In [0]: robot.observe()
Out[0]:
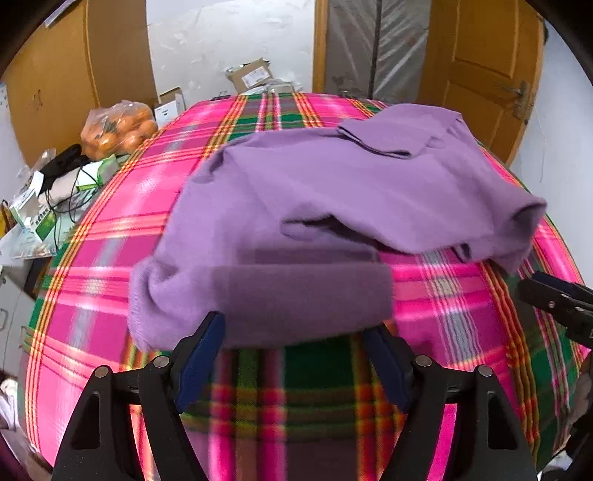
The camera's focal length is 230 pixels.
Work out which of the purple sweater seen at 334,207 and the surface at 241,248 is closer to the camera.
purple sweater seen at 334,207

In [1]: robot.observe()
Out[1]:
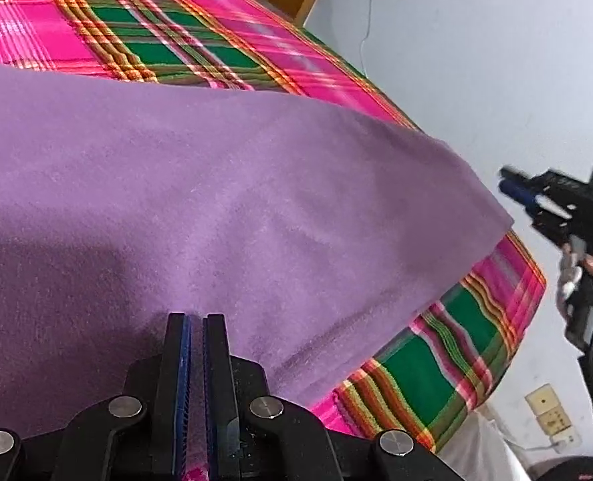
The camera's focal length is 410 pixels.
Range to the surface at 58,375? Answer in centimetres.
9.7

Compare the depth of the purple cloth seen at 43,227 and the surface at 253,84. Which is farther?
surface at 253,84

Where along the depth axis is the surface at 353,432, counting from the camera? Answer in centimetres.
14.7

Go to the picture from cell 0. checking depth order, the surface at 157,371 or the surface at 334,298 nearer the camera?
surface at 157,371

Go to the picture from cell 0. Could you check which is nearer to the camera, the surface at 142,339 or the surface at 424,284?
surface at 142,339

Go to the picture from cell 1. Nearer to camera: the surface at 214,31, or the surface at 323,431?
surface at 323,431

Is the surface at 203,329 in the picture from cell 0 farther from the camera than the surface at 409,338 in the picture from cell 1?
nope

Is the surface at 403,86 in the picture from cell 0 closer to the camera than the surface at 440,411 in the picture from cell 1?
nope

